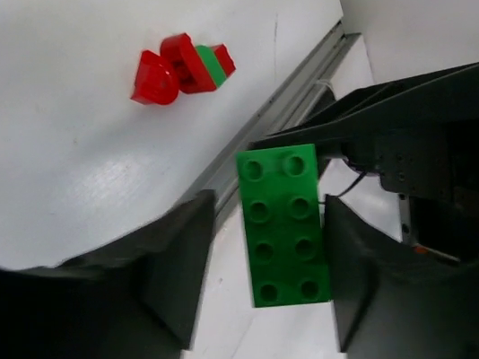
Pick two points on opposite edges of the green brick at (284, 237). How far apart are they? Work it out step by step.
Actual size ≈ 6.2 cm
Edges: (275, 148), (292, 304)
Size in the image = √((292 − 275)² + (304 − 148)²) = 157 px
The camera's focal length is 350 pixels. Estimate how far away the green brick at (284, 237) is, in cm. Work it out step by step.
Distance from the camera = focal length × actual size / size in the image = 350 × 6.2 / 157 = 13.8 cm
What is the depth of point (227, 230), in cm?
41.5
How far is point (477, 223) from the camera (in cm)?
15.5
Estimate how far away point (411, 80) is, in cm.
17.4
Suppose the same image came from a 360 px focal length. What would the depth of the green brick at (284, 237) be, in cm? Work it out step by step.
Distance from the camera = focal length × actual size / size in the image = 360 × 6.2 / 157 = 14.2 cm
